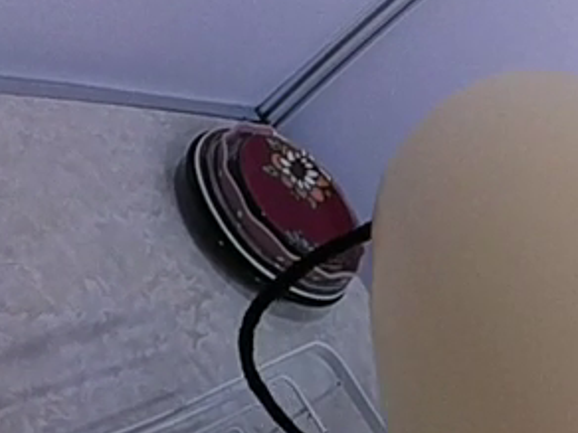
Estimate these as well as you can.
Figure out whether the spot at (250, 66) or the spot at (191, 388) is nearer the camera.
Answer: The spot at (191, 388)
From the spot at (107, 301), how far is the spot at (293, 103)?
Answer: 51.7 centimetres
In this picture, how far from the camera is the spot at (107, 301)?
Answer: 51.6 centimetres
